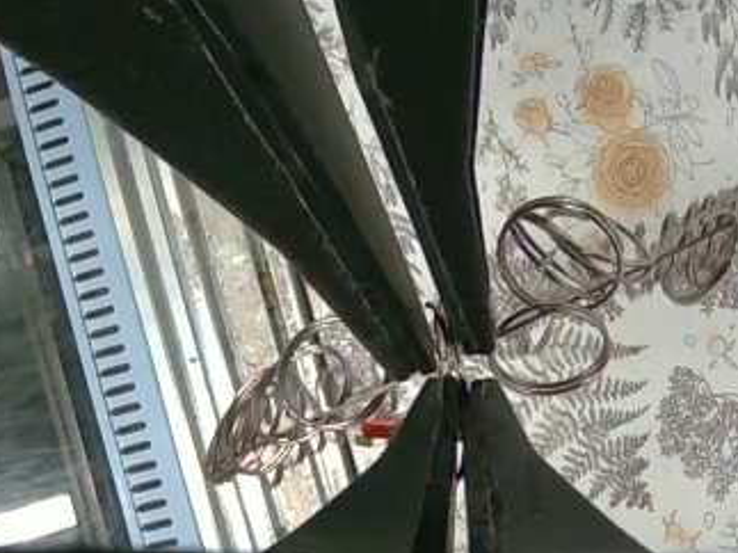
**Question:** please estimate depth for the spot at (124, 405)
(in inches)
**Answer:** About 20.0 in

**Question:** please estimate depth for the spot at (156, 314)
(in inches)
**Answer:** About 19.9 in

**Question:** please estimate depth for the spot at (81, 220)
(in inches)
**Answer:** About 20.3 in

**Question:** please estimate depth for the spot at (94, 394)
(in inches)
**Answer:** About 20.2 in

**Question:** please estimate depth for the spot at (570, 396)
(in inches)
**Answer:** About 17.7 in

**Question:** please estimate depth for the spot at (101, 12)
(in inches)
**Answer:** About 3.5 in

